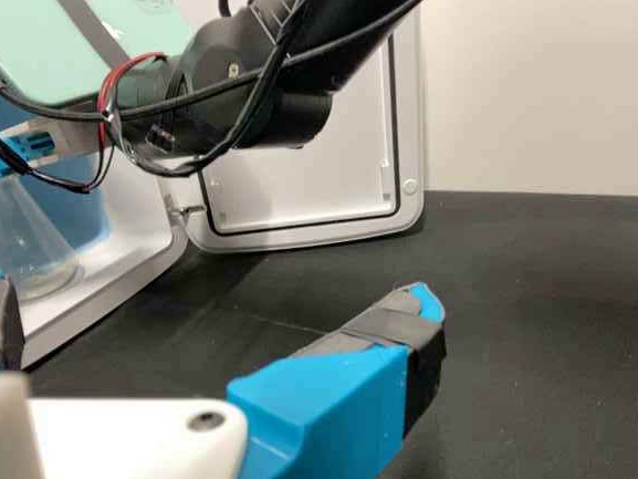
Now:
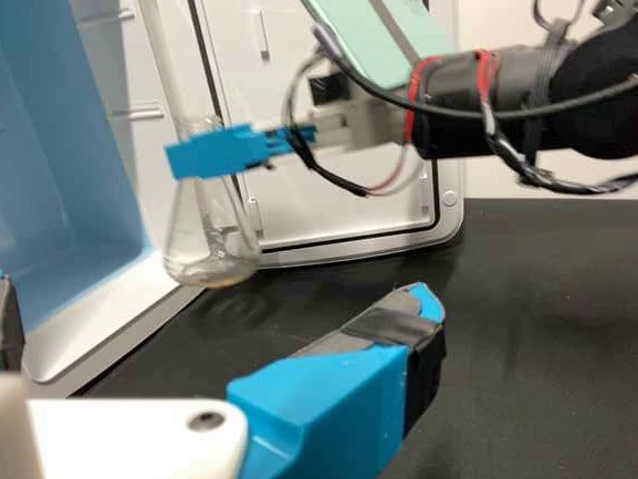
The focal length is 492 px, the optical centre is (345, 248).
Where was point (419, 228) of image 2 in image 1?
[380, 215]
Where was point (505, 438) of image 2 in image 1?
[452, 404]
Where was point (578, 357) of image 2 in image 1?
[523, 333]
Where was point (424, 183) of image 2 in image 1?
[385, 170]
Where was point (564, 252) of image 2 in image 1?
[517, 240]
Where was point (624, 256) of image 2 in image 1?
[571, 243]
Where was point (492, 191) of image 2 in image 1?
[449, 184]
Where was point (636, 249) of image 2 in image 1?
[583, 238]
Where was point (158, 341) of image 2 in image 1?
[117, 319]
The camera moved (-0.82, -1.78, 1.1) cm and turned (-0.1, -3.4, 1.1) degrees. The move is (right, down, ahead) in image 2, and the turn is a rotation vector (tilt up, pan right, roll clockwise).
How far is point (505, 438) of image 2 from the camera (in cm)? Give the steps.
Match in image 1: (452, 404)
Lens distortion: small
With the camera's turn undone = (452, 404) rotated by (0.1, 3.4, -1.1) degrees = (486, 403)
Shift in y = 403 − 438 = -35 px
Pixels from centre = 403 − 248 = 155 px
Depth = (focal length × move down − pixels from centre × move ahead) / shift = (492 × (-1.78) − 155 × 1.1) / (-35) = (-875.76 − 170.5) / (-35) = -1046.26 / (-35) = 29.9 cm
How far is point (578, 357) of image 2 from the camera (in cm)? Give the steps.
Match in image 1: (523, 333)
Lens distortion: small
With the camera's turn undone = (523, 333) rotated by (0.1, 3.4, -1.1) degrees = (558, 330)
Shift in y = 330 − 357 = -27 px
Pixels from centre = 330 − 248 = 82 px
Depth = (focal length × move down − pixels from centre × move ahead) / shift = (492 × (-1.78) − 82 × 1.1) / (-27) = (-875.76 − 90.2) / (-27) = -965.96 / (-27) = 35.8 cm
